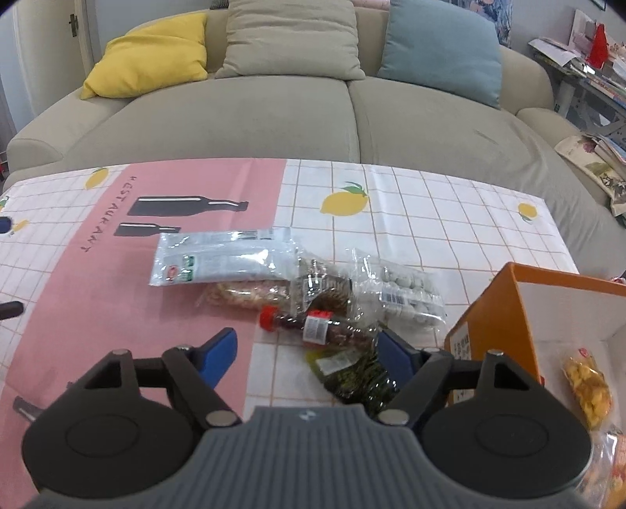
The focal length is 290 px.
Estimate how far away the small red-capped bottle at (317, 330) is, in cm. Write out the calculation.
True span: about 2.6 cm
Opposite edges: (316, 344), (320, 311)
Span in pixels = sqrt((320 - 316)^2 + (344 - 311)^2) = 33 px
Depth = focal length * true span / span in pixels = 290 * 2.6 / 33 = 22.8 cm
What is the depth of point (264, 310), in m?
0.245
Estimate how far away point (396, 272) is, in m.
0.262
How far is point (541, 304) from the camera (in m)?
0.186
